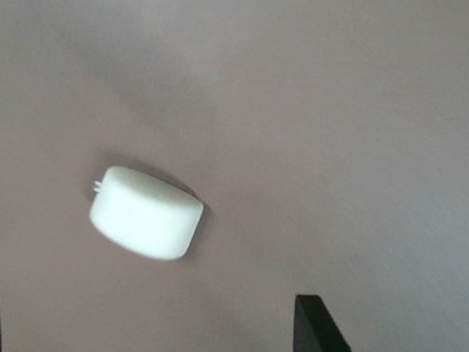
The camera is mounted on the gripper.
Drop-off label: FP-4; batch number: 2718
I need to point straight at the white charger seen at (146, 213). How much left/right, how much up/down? left by 0.7 cm and up by 0.9 cm
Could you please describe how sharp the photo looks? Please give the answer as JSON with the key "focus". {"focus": "soft, slightly blurry"}
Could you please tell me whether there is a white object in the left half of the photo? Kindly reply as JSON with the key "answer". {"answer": "yes"}
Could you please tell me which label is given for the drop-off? The drop-off label is FP-4.
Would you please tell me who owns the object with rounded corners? Sorry, the photo can't show that.
